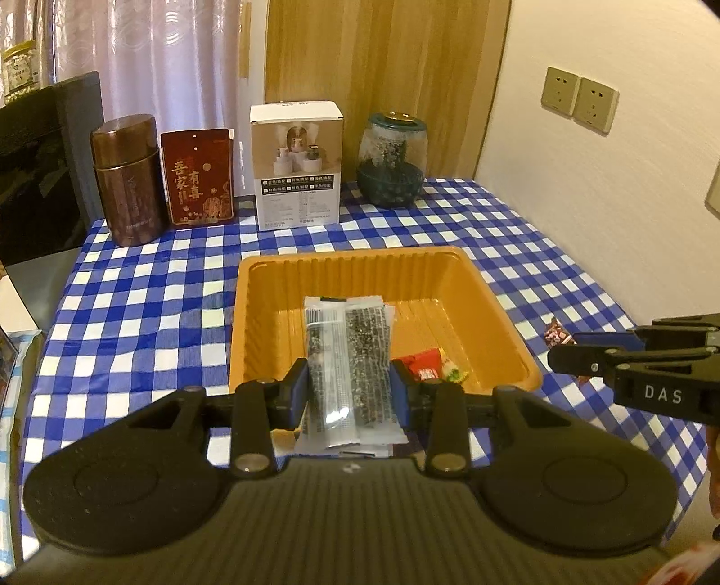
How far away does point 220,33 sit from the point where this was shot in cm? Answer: 95.1 centimeters
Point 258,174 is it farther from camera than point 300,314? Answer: Yes
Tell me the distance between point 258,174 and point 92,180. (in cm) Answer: 49.1 centimeters
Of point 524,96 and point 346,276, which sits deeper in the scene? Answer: Point 524,96
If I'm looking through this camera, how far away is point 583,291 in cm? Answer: 47.5 centimeters
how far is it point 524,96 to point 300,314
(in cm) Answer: 63.5 centimeters
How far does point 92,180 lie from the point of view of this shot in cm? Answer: 58.3 centimeters
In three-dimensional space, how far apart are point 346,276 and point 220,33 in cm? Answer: 121.6 centimeters
